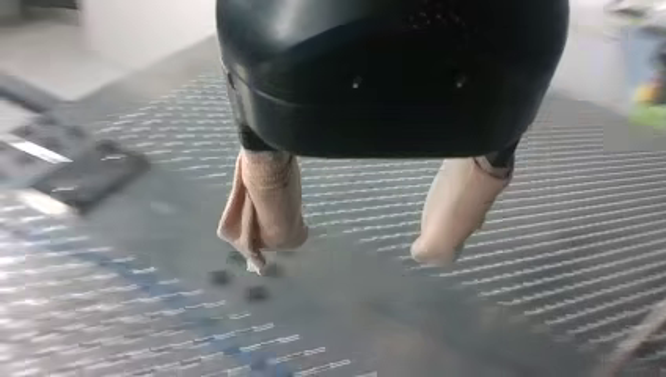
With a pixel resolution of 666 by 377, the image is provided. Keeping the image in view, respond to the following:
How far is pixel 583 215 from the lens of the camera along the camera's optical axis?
0.583m

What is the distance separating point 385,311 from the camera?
1.273 ft

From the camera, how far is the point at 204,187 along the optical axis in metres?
0.456

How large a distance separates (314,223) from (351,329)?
120 mm

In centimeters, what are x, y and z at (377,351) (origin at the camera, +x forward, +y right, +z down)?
(35.6, 2.9, 11.0)

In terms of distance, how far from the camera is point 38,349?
0.298m

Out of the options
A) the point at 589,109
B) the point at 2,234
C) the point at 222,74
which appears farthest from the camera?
the point at 589,109

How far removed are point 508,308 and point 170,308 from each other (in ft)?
0.930

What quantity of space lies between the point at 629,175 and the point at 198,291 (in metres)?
0.647

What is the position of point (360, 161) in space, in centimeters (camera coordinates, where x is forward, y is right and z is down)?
(56.1, 2.6, -5.0)

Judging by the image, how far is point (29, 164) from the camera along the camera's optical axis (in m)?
0.424

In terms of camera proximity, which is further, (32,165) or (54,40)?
(54,40)

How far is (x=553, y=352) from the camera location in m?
0.396

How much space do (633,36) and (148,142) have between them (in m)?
1.165

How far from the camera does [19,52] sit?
181.2 centimetres

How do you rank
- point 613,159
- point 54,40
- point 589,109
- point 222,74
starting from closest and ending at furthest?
point 222,74 < point 613,159 < point 589,109 < point 54,40

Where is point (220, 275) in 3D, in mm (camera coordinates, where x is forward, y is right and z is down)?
(377, -93, 57)

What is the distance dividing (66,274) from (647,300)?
0.527 meters

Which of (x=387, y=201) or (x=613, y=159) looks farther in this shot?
(x=613, y=159)

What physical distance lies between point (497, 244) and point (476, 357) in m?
0.157

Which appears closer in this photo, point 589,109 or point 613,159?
point 613,159

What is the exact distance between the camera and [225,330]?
13.39 inches

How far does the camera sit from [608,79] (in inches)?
44.50
